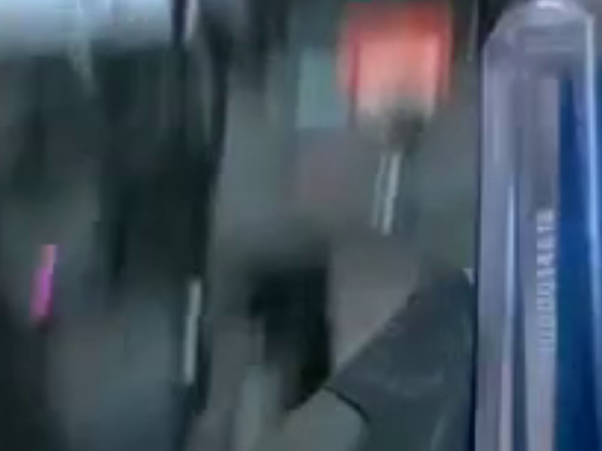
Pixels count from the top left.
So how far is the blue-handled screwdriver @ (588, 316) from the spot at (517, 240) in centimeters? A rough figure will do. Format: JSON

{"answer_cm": 1}

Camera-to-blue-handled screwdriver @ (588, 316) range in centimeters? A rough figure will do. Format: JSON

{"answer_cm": 8}

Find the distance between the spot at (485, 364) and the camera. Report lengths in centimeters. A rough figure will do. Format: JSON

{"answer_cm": 9}

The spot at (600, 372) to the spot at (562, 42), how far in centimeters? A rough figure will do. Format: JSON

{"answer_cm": 3}

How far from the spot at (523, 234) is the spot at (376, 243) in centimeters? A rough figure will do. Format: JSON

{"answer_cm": 96}

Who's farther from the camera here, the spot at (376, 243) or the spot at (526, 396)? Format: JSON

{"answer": "spot at (376, 243)"}

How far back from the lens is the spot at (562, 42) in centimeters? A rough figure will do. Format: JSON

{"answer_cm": 9}

